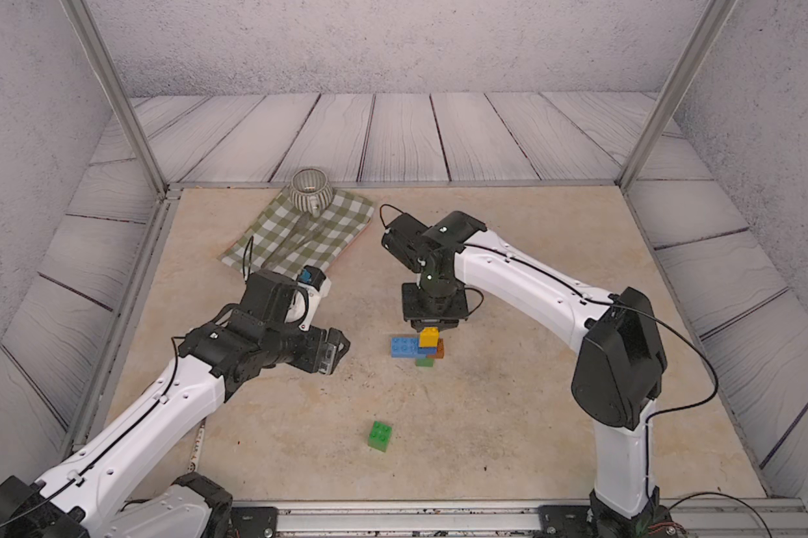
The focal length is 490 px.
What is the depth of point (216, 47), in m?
0.995
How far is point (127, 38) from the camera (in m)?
0.975
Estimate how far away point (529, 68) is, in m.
1.032
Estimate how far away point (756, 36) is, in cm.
85.2
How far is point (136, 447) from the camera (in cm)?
46.0
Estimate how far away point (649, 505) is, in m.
0.636
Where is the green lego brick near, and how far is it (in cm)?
(379, 435), 81.2 cm
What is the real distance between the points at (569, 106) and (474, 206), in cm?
31.1
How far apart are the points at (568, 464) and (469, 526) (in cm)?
19.6
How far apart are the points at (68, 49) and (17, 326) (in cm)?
50.8
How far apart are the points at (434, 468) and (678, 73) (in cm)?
91.6
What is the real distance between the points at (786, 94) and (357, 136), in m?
0.793
